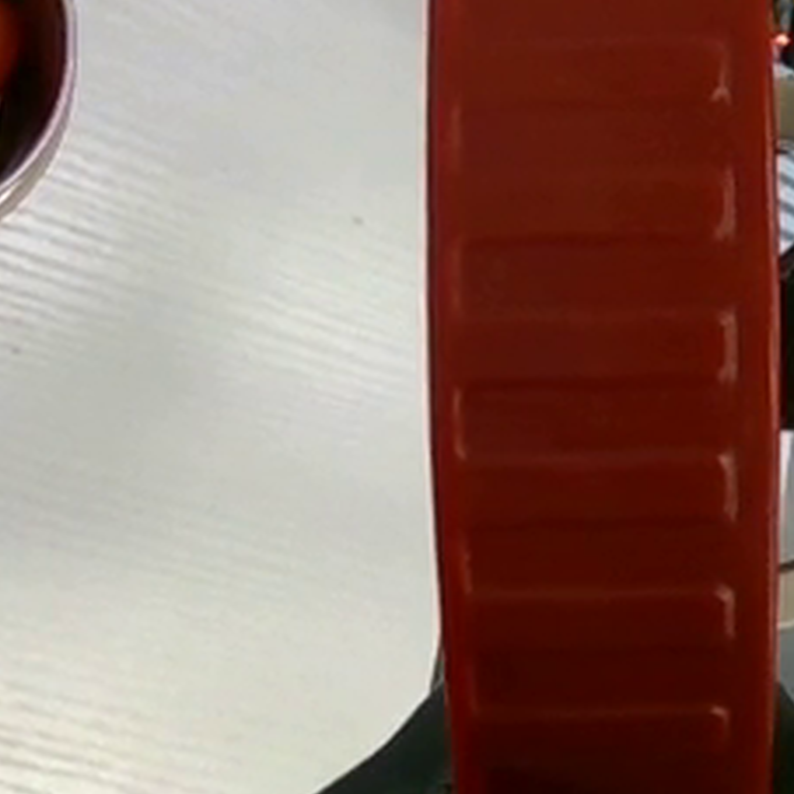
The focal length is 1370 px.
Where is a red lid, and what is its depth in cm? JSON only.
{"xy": [603, 215], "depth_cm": 7.5}
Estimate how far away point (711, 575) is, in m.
0.079
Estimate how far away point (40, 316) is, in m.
0.369
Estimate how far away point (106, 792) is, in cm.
37.0
